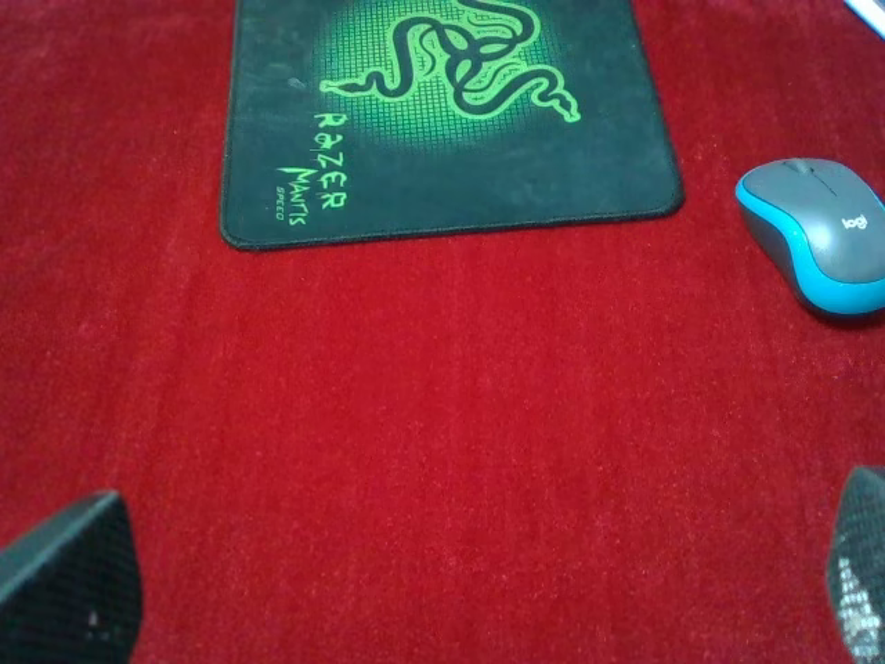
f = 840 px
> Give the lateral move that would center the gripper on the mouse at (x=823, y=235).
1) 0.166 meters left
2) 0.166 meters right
2
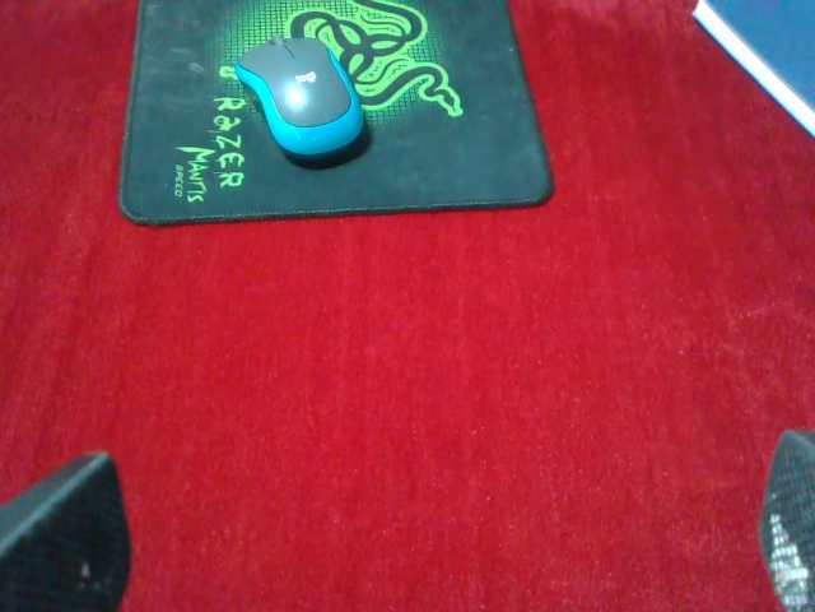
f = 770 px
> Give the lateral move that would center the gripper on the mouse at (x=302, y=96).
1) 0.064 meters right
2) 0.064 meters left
2
